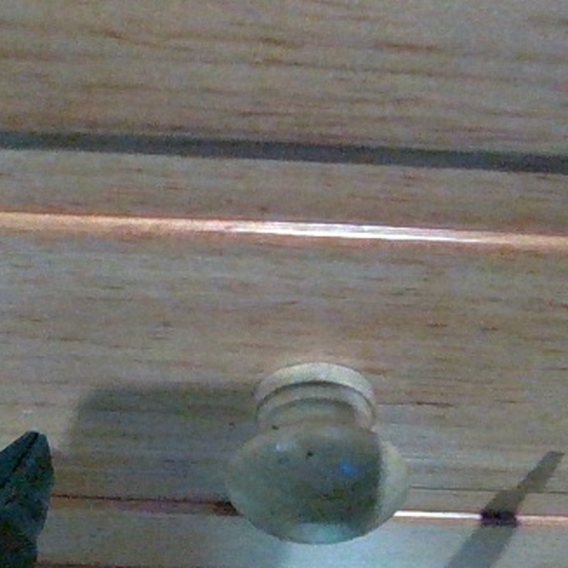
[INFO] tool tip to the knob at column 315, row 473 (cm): 1.6
